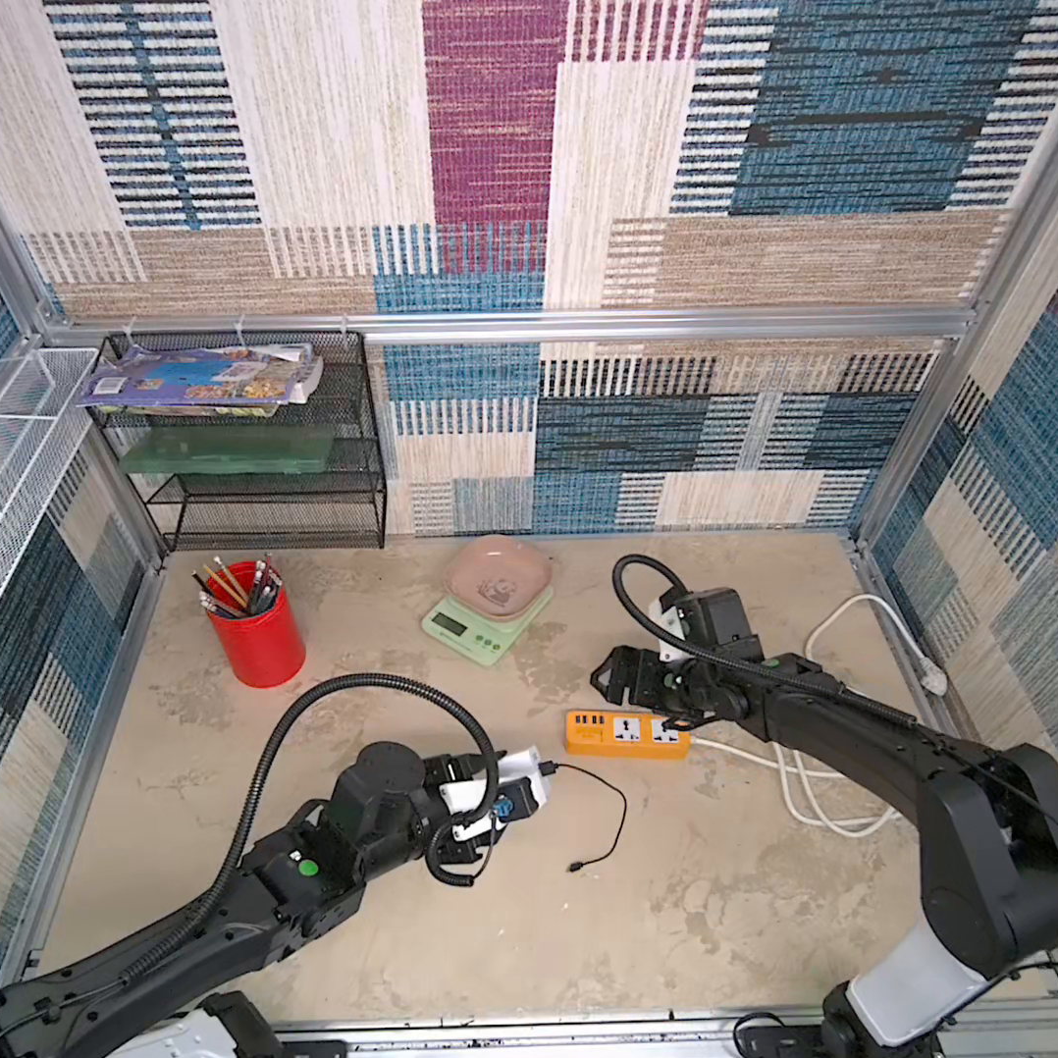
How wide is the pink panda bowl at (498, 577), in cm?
15.7
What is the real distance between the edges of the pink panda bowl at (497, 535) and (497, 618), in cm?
13.5
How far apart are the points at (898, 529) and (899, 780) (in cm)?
79.4
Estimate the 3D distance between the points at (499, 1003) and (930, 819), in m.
0.507
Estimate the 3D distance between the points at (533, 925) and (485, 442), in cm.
67.6
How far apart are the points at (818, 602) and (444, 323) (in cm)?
69.7
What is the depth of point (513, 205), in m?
0.854
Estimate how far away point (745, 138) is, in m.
0.805
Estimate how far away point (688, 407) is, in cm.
109.7
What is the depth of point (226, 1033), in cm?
64.5
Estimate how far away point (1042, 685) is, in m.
0.894
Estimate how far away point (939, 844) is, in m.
0.480
